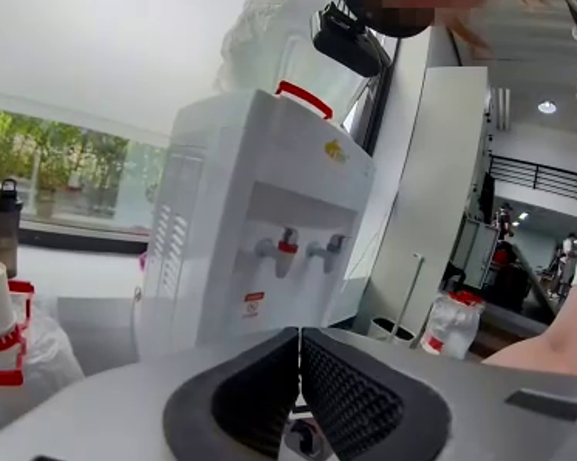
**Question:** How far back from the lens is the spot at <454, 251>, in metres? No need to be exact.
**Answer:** It's roughly 1.31 metres from the lens.

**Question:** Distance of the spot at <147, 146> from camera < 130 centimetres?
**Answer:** yes

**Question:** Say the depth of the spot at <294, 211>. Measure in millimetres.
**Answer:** It's about 305 millimetres away.

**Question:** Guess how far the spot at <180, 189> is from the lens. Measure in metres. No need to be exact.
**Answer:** That's 0.32 metres.

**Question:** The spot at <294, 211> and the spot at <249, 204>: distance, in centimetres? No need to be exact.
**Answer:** Straight line: 7 centimetres.

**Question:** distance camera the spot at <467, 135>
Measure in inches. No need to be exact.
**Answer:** The spot at <467, 135> sits about 43 inches away.

